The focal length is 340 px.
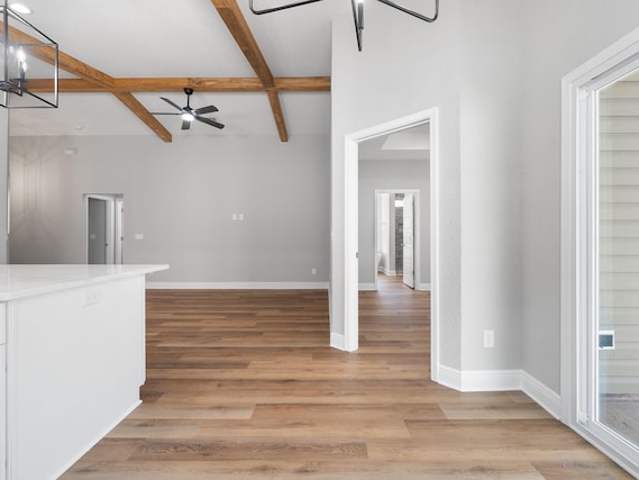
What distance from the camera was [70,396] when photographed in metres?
1.62

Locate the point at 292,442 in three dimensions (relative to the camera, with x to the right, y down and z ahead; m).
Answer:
(-0.14, 1.06, 1.77)

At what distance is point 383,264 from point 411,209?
9.23 ft

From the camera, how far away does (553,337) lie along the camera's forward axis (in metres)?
2.03

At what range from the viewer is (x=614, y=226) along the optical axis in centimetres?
186

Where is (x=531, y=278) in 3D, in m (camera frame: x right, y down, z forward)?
(1.42, 0.26, 2.21)

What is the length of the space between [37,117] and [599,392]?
8629 millimetres

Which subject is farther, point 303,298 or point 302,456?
point 303,298

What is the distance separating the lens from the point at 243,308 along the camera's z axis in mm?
5055

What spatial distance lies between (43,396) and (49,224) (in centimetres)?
703

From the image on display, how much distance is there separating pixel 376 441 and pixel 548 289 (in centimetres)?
139

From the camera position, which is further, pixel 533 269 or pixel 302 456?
pixel 533 269

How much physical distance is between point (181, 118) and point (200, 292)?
3.31 meters

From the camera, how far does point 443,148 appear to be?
95.0 inches

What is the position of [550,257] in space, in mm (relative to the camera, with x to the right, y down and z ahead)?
(1428, 111, 2036)

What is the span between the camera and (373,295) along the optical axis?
627 centimetres

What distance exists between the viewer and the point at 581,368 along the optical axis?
5.97 feet

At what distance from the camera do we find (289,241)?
689 centimetres

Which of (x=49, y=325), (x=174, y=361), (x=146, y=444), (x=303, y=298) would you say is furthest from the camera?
(x=303, y=298)

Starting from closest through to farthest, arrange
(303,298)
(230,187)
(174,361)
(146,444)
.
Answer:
1. (146,444)
2. (174,361)
3. (303,298)
4. (230,187)

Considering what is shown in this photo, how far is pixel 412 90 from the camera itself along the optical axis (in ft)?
8.65

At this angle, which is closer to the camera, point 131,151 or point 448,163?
point 448,163

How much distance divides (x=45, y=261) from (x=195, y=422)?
6965mm
